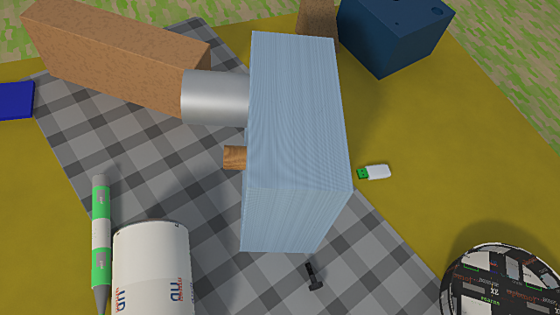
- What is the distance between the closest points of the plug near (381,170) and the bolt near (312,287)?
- Approximately 4.9 inches
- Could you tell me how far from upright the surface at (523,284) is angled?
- Approximately 90°
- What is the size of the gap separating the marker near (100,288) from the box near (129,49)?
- Approximately 4.1 inches
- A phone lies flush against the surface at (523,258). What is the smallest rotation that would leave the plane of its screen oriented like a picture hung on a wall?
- Approximately 4°
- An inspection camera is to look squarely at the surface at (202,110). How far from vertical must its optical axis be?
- Approximately 67°
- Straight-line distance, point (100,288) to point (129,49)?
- Approximately 9.3 inches
